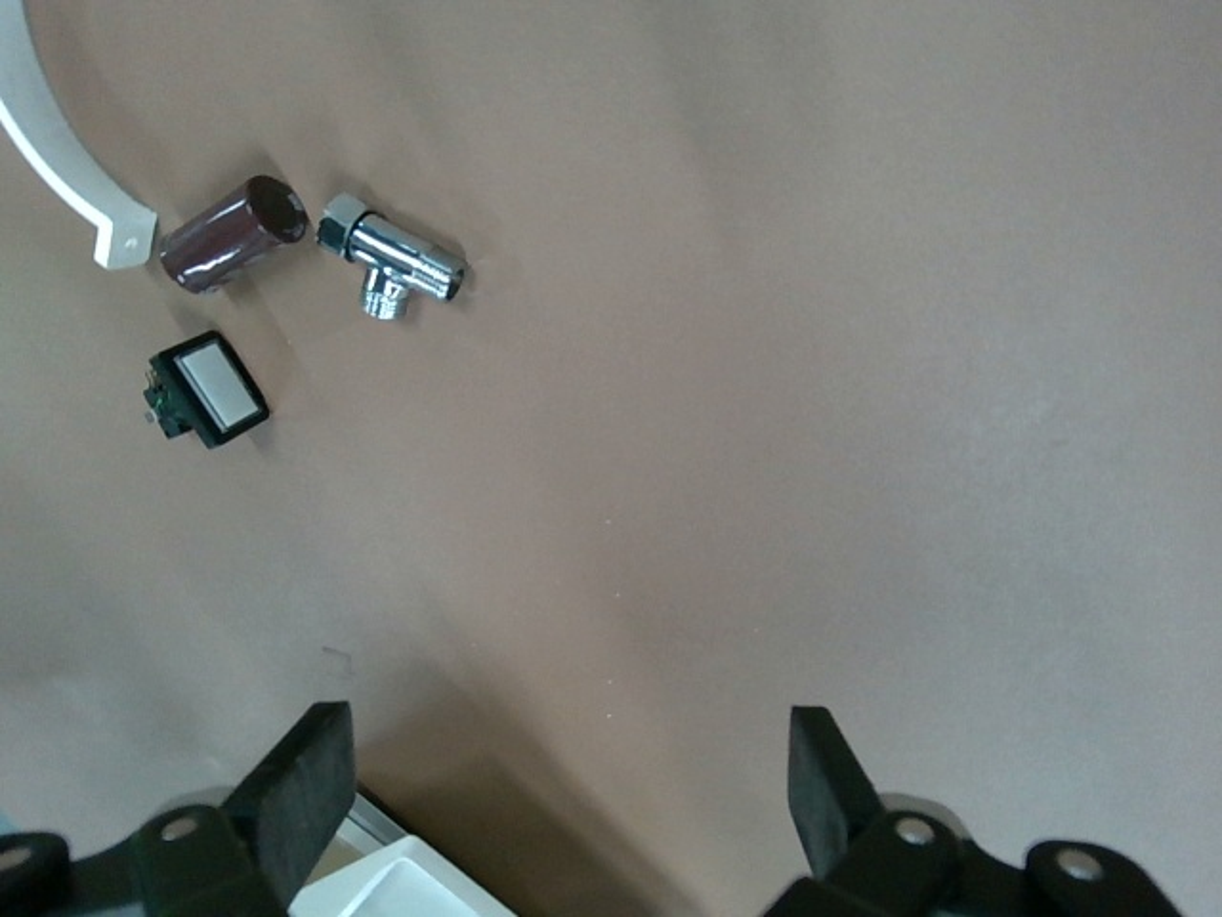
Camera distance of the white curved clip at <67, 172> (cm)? Looks like 32.3 cm.
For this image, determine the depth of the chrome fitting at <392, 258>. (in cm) 29.7 cm from the camera.
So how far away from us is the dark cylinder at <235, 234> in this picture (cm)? Roughly 30.2 cm from the viewpoint.
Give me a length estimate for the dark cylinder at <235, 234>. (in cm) around 6.6 cm
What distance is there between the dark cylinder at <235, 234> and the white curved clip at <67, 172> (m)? About 0.094 m.
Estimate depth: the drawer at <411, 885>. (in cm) Roughly 36.3 cm.
